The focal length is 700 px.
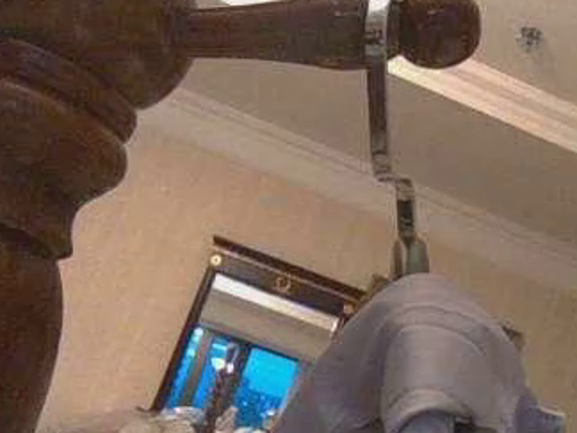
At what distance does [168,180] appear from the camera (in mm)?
3449

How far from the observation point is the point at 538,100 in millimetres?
2574

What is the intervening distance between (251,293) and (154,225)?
1.829ft

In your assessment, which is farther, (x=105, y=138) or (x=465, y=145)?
(x=465, y=145)

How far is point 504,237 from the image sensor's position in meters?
3.55

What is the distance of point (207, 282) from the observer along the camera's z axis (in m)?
3.28

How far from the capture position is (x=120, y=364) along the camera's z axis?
3210 mm

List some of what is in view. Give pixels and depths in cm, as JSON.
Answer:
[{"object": "wooden peg", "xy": [321, 25], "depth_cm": 26.7}]

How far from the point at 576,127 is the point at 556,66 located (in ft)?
1.04

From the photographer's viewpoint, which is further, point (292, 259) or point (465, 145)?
point (292, 259)

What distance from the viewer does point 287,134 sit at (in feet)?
11.63

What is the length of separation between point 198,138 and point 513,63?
1622 millimetres

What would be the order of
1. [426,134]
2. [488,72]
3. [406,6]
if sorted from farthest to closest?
1. [426,134]
2. [488,72]
3. [406,6]

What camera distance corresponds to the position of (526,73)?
8.184 ft

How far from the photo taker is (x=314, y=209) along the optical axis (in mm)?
3486

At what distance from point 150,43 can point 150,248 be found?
123.42 inches

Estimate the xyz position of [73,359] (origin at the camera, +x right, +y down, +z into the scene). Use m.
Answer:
(-0.942, 0.635, 3.194)

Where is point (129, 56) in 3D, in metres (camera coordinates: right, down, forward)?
(-0.059, -0.060, 0.280)
